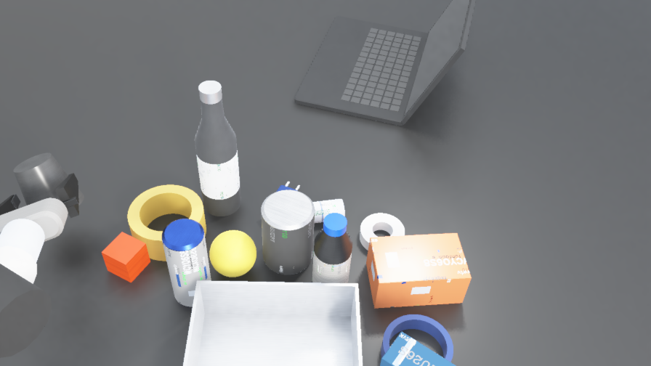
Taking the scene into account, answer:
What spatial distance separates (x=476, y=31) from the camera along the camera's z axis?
54.99 inches

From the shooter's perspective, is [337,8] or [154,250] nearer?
[154,250]

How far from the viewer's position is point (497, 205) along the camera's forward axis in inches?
40.56

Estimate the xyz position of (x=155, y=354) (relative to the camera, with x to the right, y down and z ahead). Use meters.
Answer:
(-0.223, 0.225, 0.817)

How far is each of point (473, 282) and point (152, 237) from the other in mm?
470

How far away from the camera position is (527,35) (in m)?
1.396

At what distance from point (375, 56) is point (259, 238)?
1.705 ft

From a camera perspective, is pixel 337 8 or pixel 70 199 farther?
pixel 337 8

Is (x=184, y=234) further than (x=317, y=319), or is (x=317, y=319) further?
(x=317, y=319)

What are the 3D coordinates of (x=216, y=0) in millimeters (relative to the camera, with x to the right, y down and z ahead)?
(-250, -420, 1438)

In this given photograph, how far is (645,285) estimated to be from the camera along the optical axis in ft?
3.056

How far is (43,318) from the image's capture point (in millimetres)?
641

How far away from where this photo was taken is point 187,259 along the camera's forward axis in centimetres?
78.8

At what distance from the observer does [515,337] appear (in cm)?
86.0

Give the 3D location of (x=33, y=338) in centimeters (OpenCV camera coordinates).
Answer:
(-29.8, 15.9, 64.0)

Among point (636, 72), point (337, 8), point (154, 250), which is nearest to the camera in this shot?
point (154, 250)

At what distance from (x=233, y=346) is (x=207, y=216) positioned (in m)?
0.238

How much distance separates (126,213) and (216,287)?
254mm

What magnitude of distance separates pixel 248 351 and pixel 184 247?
0.547ft

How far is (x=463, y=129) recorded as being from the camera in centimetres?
116.1

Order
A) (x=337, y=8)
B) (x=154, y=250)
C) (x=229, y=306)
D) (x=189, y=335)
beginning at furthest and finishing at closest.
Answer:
(x=337, y=8) → (x=154, y=250) → (x=229, y=306) → (x=189, y=335)

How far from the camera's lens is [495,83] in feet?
4.147

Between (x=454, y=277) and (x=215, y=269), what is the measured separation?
0.343m
